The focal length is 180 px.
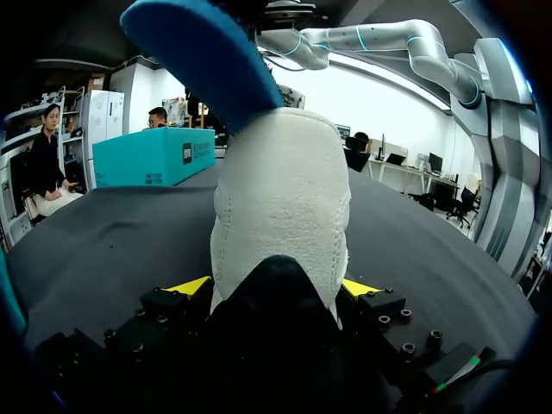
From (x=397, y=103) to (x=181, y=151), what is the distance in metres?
4.056

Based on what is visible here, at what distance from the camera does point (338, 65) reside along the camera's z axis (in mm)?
2388

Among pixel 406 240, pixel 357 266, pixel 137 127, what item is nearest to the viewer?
pixel 357 266

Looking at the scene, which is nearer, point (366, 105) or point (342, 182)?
point (342, 182)

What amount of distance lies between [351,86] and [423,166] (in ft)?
7.360

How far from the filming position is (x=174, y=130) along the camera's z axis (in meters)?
0.346

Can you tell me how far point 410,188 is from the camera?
3395mm

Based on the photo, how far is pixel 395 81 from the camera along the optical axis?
7.381 ft

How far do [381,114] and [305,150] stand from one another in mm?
3840

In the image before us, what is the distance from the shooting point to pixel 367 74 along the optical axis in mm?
2396

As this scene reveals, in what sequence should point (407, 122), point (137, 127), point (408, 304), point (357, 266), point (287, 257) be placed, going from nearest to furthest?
1. point (287, 257)
2. point (408, 304)
3. point (357, 266)
4. point (137, 127)
5. point (407, 122)

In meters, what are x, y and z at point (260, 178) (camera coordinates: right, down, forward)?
(-0.006, -0.014, 0.078)

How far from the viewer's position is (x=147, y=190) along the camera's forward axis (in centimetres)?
33.7

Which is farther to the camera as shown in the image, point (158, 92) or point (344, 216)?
point (158, 92)

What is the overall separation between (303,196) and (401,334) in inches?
2.73

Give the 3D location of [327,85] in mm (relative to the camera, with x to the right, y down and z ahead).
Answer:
(935, -2227, 2577)

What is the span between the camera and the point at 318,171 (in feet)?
0.260

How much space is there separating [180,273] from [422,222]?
1.327 ft

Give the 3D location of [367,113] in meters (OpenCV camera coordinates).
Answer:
(1.756, -1.844, 2.746)

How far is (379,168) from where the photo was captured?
2887 mm

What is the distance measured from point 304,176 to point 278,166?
1.2 cm

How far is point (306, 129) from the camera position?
8.2cm
